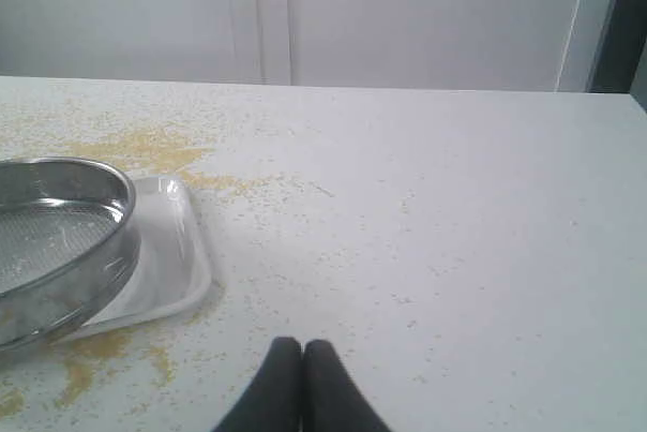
If every pixel's x were replaced by width minus x, which side would the sieve at [36, 251] land on, right or left?
Right.
If you cut the picture in two and binned the half with the sieve at [36, 251], which half, left or right, did you bin?
Left.
